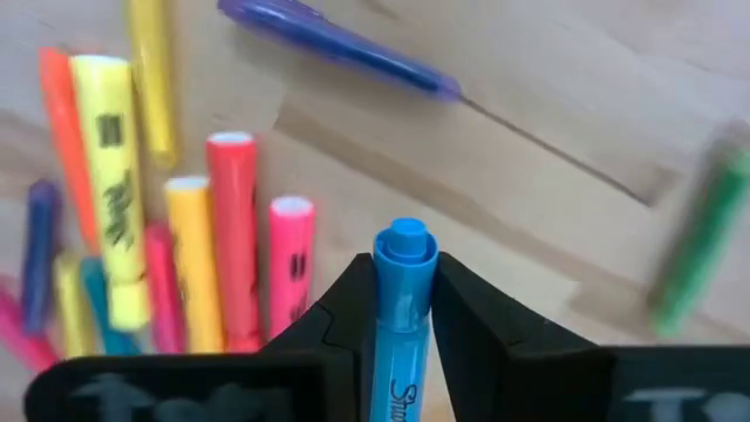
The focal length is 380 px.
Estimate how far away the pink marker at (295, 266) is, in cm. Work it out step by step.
Real span ≈ 1.7 cm
Edges: (271, 266), (311, 266)
Span in the image = 311 − 271 = 40 px
Distance = focal length × real span ÷ span in the image = 380 × 1.7 ÷ 40 = 16.1 cm
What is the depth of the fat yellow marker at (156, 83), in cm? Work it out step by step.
Real span ≈ 1.2 cm
Edges: (136, 85), (170, 83)
Span in the image = √((170 − 136)² + (85 − 83)²) = 34 px
Distance = focal length × real span ÷ span in the image = 380 × 1.2 ÷ 34 = 13.4 cm
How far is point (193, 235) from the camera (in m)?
0.16
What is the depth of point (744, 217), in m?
0.16
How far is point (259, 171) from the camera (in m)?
0.16
